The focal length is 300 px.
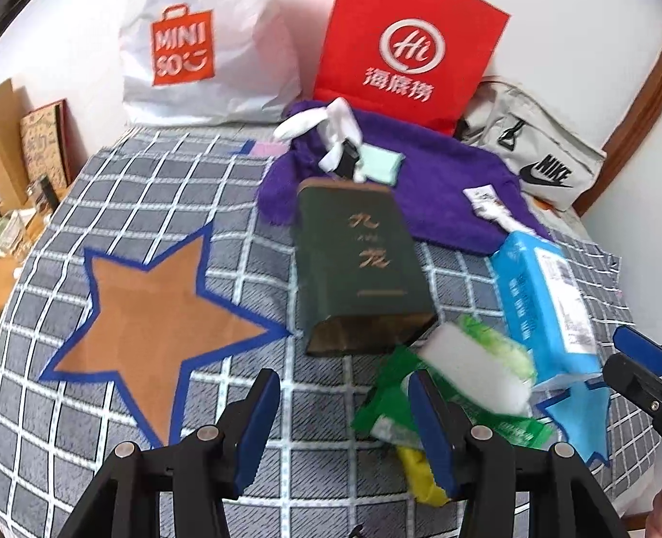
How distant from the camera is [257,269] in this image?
22.6 cm

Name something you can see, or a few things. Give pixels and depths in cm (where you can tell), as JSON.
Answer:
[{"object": "blue tissue pack", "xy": [546, 298], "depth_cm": 21.4}, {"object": "checked bed cover", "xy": [108, 447]}, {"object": "dark green box", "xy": [362, 265], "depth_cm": 17.7}, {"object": "white Miniso bag", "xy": [204, 47]}, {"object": "white sponge", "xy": [473, 365], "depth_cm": 15.7}]

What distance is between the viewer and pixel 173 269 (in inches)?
8.41

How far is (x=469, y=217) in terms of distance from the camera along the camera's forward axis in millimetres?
339

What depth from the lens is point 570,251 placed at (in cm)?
39.4

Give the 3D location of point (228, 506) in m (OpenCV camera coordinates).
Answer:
(-0.065, 0.140, 0.127)

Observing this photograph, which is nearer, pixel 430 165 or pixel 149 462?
pixel 149 462

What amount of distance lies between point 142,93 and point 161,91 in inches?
1.51

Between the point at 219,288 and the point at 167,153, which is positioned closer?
the point at 219,288

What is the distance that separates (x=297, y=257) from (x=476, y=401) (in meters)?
0.16

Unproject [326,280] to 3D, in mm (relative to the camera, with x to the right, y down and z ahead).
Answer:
(-2, 6, 167)

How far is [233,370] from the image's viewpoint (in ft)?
0.59

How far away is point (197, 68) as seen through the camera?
0.833 ft

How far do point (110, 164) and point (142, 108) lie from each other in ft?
0.34

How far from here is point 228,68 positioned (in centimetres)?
26.4

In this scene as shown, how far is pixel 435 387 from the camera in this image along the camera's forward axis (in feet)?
0.31

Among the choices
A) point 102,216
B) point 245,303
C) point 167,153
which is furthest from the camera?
point 167,153

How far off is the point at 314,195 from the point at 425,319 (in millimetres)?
115
